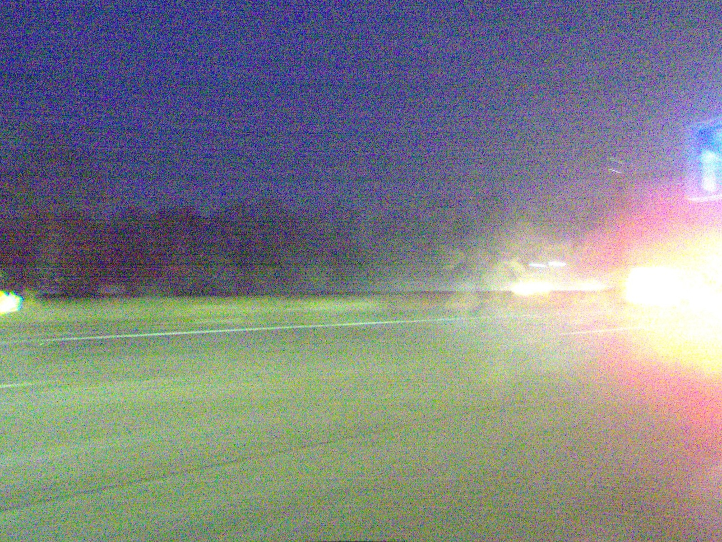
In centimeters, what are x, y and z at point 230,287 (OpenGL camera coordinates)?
(-437, -55, -1483)

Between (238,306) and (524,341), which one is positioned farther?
(238,306)

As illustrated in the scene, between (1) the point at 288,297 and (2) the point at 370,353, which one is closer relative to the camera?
(2) the point at 370,353

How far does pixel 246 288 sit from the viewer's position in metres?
15.1

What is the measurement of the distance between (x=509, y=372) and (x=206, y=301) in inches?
319

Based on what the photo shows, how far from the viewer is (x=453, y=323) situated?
12375mm

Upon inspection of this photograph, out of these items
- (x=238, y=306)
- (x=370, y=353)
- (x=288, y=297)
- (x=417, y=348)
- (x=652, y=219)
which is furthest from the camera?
(x=652, y=219)

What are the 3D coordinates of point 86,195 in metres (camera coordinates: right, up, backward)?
(-20.27, 5.34, -32.75)

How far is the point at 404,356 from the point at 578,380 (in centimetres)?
272

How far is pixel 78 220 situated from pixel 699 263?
39.5 meters

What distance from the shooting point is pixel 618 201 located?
81.6ft

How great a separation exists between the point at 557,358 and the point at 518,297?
35.3 ft

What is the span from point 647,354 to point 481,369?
12.7 ft

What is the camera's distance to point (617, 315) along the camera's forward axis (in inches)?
628

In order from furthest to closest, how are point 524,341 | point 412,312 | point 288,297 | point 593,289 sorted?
point 593,289
point 412,312
point 288,297
point 524,341

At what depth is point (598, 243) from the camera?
83.0 feet

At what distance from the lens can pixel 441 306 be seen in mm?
15923

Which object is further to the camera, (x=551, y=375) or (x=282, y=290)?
(x=282, y=290)

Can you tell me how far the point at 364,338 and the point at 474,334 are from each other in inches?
106

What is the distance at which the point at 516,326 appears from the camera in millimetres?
12038

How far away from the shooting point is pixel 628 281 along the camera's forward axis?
58.8 ft

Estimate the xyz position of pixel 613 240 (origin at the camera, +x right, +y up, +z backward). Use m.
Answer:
(14.06, 1.63, -24.89)

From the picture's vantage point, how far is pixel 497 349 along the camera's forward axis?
334 inches
